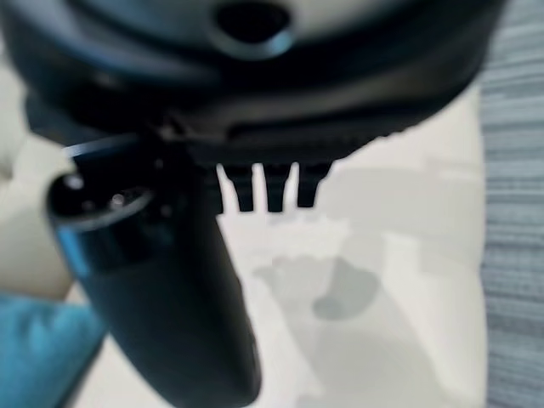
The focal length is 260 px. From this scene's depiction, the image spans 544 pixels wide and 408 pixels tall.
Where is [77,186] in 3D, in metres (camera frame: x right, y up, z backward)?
(-0.042, 0.006, -0.055)

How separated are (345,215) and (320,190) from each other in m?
0.04

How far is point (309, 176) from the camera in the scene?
116 millimetres

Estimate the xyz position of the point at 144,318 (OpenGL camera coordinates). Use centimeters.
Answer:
(-3.1, -2.6, -6.2)

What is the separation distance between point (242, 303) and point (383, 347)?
17.6 cm

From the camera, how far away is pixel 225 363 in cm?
8.3

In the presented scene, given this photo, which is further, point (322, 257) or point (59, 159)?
point (59, 159)

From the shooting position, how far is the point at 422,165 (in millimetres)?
258

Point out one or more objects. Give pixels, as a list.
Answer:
- blue cushion (34, 358)

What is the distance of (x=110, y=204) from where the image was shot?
5.5cm

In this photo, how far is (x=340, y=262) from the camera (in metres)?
0.25

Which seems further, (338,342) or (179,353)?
(338,342)

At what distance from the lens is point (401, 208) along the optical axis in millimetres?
248

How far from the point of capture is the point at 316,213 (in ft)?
0.92

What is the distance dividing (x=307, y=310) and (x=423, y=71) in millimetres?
230

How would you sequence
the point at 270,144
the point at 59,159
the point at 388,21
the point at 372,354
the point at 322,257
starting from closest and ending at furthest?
the point at 388,21 < the point at 270,144 < the point at 372,354 < the point at 322,257 < the point at 59,159

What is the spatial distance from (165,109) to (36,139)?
601 millimetres

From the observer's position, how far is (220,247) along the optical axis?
0.07 m
